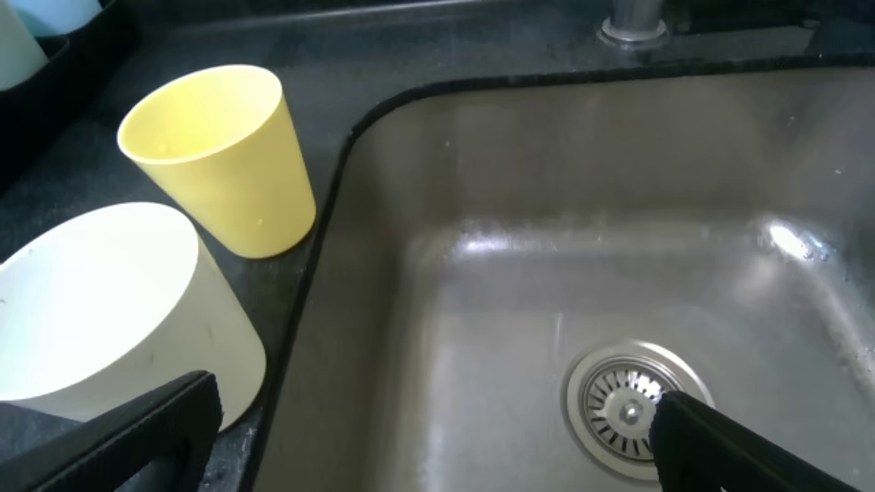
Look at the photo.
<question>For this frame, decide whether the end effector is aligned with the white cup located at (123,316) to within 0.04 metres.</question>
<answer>Nope</answer>
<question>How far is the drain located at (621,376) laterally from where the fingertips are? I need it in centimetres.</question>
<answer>Best guess: 15.7 centimetres to the right.</answer>
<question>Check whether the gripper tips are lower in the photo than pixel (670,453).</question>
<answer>Nope.</answer>
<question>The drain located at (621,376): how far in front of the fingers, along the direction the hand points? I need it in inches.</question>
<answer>I'd say 8.6 inches.</answer>
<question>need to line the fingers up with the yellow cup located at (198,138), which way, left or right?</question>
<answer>The yellow cup located at (198,138)? left.</answer>
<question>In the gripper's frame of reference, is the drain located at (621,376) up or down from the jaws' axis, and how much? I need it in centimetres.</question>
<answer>It's 20.6 centimetres down.</answer>
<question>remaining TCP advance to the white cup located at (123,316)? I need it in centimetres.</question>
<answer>Approx. 3.9 centimetres.</answer>
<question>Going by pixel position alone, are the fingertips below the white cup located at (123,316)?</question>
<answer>Yep.</answer>
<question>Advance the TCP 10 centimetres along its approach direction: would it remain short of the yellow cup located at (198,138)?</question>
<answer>Yep</answer>
